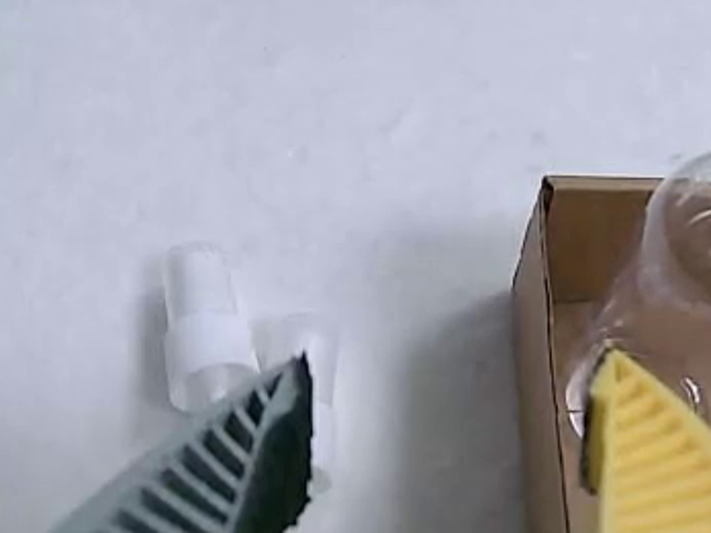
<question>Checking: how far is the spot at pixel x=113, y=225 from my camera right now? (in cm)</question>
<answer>Estimated at 26.9 cm.</answer>
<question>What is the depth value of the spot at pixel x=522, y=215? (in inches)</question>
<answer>Around 11.0 in.</answer>
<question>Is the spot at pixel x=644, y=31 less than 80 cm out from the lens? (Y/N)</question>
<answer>Y</answer>
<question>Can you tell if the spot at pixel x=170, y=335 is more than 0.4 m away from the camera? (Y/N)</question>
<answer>N</answer>
